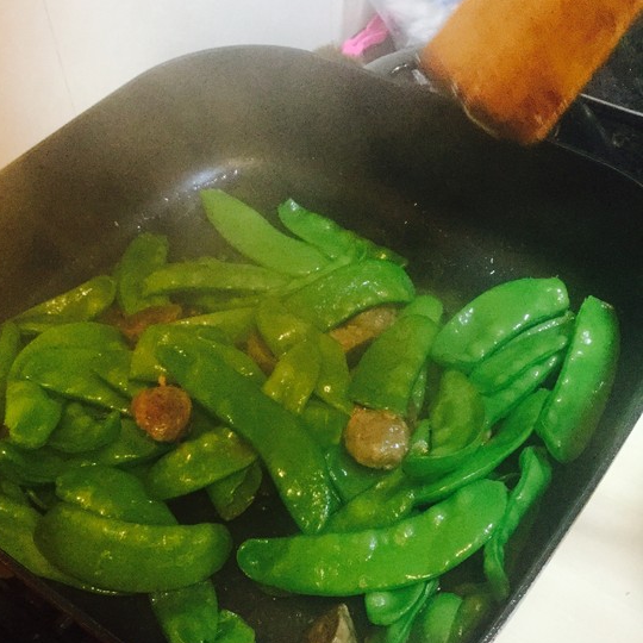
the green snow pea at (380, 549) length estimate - 8.1 centimeters
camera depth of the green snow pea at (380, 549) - 31.8 centimeters
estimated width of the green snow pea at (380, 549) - 1.8 centimeters
